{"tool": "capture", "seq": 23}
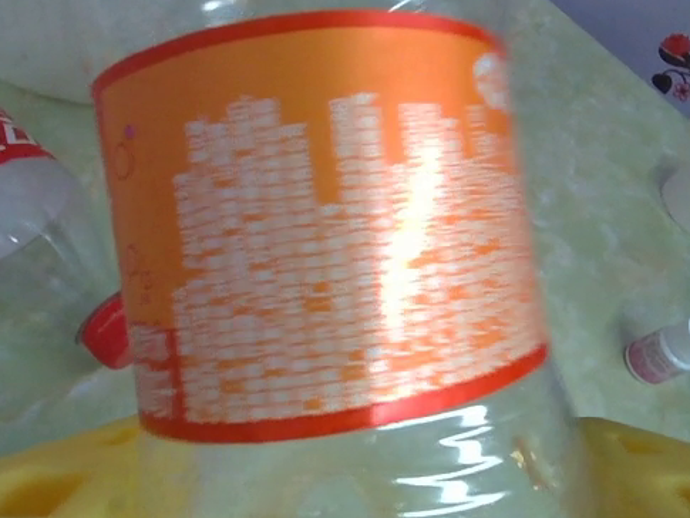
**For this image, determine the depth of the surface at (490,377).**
2.6 inches.

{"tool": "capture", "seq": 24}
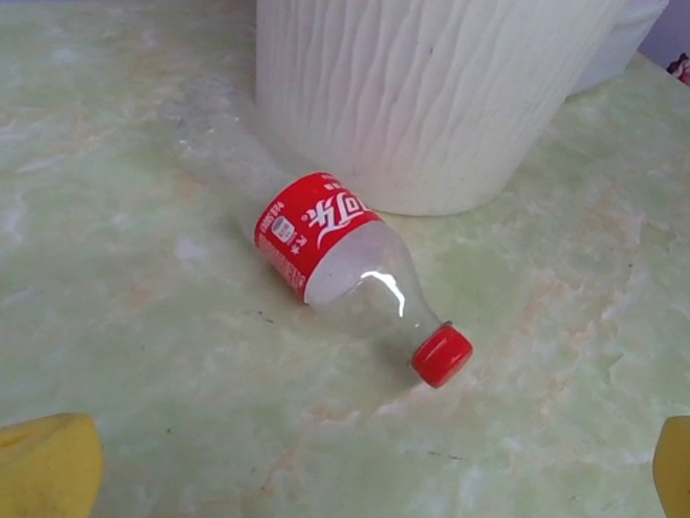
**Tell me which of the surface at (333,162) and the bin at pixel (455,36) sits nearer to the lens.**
The bin at pixel (455,36).

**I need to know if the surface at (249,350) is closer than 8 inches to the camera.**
No.

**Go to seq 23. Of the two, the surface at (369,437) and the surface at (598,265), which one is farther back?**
The surface at (598,265).

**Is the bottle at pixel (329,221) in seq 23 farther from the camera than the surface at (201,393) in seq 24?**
No.

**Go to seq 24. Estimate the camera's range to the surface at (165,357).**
11.4 inches.

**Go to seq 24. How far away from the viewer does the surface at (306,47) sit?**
12.3 inches.

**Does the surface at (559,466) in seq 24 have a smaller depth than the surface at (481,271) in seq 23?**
No.

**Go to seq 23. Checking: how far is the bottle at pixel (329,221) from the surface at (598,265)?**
14.8 inches.

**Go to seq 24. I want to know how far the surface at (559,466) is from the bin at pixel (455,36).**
9.2 inches.

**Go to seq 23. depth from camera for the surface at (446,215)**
2.6 inches.

